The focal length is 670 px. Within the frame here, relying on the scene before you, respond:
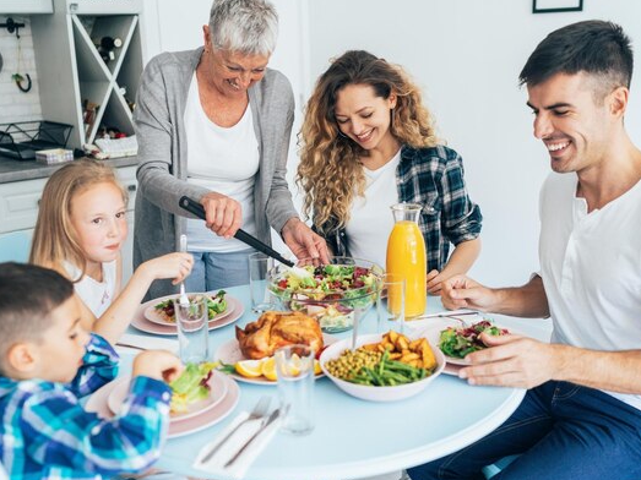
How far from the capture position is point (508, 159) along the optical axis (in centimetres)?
340

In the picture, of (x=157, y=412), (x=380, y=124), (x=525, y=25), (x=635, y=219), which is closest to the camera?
(x=157, y=412)

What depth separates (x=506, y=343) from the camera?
4.40 feet

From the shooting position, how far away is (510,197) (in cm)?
344

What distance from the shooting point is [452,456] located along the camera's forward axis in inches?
65.2

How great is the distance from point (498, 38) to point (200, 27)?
5.67 ft

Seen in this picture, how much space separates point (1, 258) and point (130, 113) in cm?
183

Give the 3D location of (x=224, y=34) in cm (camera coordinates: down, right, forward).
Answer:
(-59, -27, 193)

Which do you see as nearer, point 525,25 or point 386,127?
point 386,127

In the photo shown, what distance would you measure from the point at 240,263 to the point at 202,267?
0.43 ft

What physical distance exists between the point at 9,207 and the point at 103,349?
6.38 feet

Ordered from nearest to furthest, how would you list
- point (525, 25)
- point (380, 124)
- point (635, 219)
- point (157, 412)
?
1. point (157, 412)
2. point (635, 219)
3. point (380, 124)
4. point (525, 25)

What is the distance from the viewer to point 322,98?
2127mm

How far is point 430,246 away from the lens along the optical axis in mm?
2187

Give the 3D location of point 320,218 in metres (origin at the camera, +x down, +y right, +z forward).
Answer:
(-0.07, 0.00, 2.23)

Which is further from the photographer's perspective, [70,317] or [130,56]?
[130,56]

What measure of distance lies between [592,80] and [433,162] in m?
0.70

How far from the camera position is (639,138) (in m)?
3.00

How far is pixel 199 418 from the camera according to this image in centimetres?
120

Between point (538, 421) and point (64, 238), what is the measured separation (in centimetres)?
128

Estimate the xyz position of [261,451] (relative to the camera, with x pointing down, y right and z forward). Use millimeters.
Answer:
(350, -97, 1117)

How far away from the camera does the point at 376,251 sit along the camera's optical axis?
86.0 inches

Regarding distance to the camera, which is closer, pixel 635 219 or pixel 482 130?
pixel 635 219
